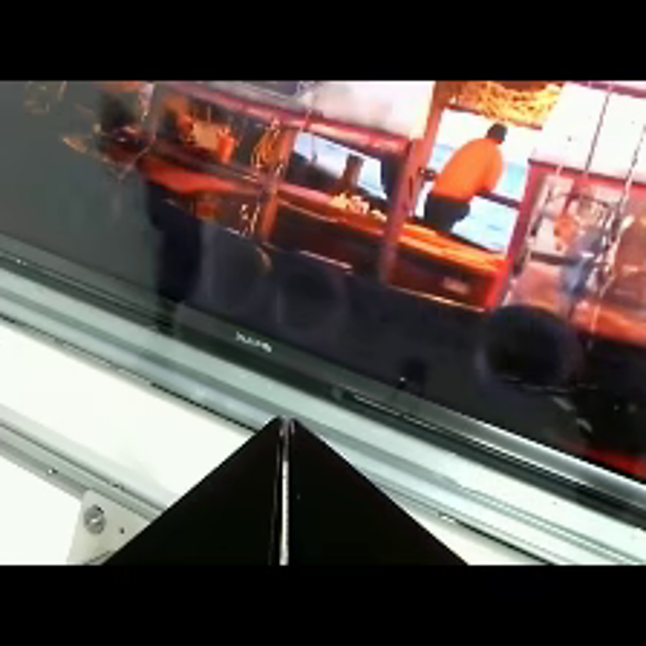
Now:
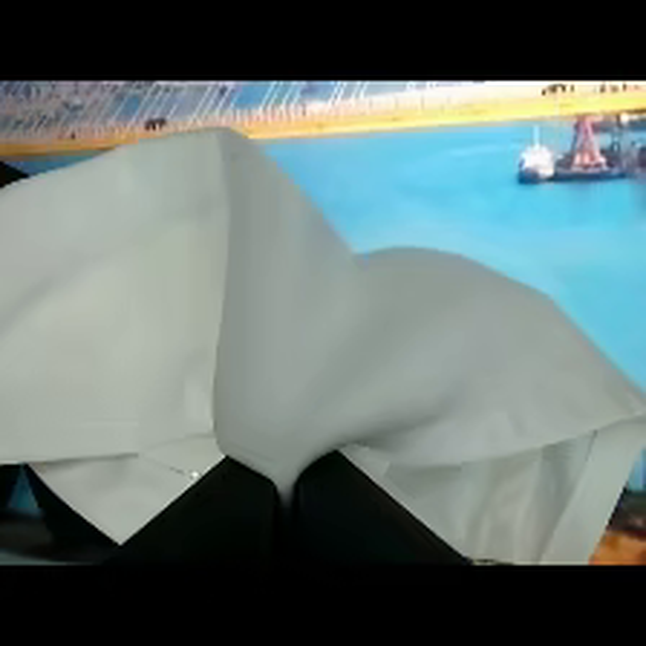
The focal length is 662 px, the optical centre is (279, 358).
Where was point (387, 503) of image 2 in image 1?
on the gripper
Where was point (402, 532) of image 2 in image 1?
on the gripper
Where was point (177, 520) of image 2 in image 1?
on the gripper
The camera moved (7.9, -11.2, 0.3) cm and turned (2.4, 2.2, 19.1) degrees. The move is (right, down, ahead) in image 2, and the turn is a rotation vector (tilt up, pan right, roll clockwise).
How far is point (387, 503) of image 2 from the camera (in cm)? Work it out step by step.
Match in image 1: it moves with the camera, so can't triangulate
Estimated depth: about 16.5 cm
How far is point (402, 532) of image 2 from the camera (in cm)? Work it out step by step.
Match in image 1: it moves with the camera, so can't triangulate
Estimated depth: about 15.2 cm
